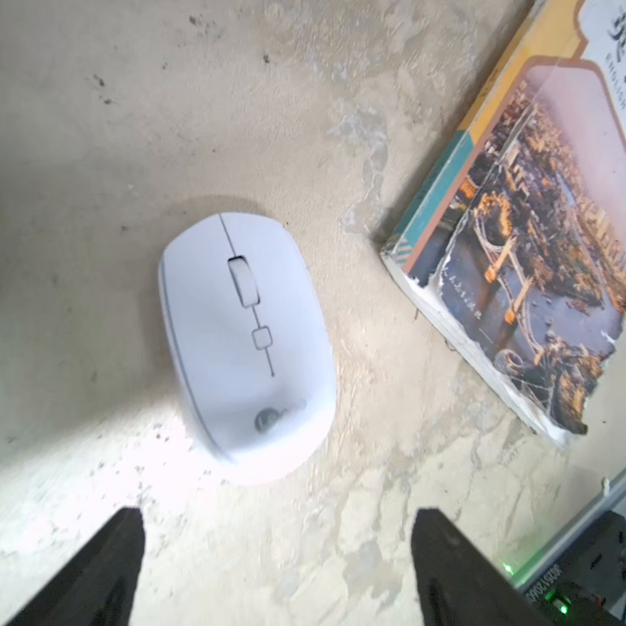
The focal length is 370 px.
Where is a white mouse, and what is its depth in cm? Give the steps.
Pixel: (246, 346)
Edge pixels: (174, 366), (325, 325)
Size in the image = √((325 − 174)² + (366 − 325)²) = 156 px
Physical size ≈ 5.6 cm
Depth = focal length × physical size ÷ size in the image = 370 × 5.6 ÷ 156 = 13.3 cm
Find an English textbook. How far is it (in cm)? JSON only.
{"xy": [570, 227], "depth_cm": 21.3}
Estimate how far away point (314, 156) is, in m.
0.151
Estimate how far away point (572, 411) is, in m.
0.225
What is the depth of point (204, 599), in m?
0.155
